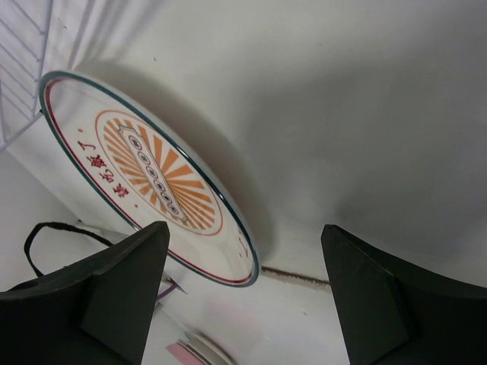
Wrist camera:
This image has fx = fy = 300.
1. How far ahead, along the approach direction, is the plate @ (144, 175) from the gripper fingers? A rough figure will do.
3 in.
2. The plate @ (144, 175) on the left side of the tool? Yes or no?
Yes.
